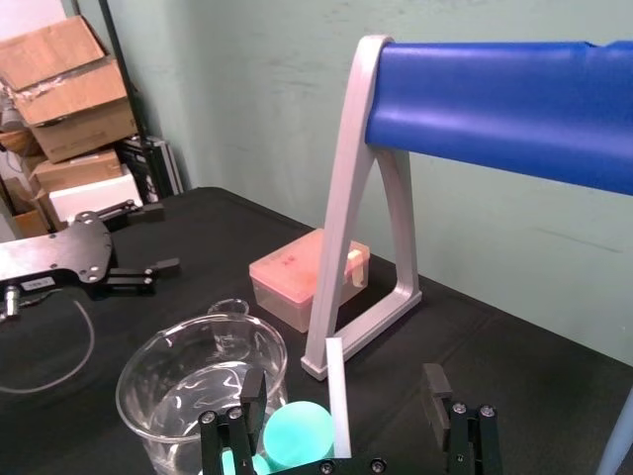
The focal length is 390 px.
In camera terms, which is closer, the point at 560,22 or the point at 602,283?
the point at 560,22

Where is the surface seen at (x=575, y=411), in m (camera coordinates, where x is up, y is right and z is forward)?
(-0.136, 0.207, 0.314)

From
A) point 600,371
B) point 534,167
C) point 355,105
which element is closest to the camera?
point 534,167

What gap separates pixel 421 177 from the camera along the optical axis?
76.0cm

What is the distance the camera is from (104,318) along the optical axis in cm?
45.9

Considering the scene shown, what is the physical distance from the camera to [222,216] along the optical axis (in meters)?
0.680

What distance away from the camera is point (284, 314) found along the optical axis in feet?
1.381

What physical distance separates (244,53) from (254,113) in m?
0.155

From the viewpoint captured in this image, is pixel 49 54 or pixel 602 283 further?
pixel 49 54

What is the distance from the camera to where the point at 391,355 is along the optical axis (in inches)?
14.92

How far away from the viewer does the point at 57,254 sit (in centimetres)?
32.7

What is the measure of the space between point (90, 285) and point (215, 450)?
0.230 m

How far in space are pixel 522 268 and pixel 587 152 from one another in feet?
1.763

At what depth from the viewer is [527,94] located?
0.211 meters

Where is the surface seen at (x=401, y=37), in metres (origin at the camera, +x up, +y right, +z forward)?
(0.362, 0.141, 0.678)

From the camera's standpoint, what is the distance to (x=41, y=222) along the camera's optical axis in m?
2.153

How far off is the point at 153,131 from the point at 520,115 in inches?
71.23

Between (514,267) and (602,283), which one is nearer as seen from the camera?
(602,283)

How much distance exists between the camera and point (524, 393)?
332 millimetres

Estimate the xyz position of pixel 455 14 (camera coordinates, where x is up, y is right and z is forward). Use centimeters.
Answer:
(35.4, 20.8, 59.6)

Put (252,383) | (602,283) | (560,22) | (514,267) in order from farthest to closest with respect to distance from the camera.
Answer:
(514,267), (602,283), (560,22), (252,383)

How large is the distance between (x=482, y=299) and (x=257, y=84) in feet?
2.538

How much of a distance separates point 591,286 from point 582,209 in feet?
0.419
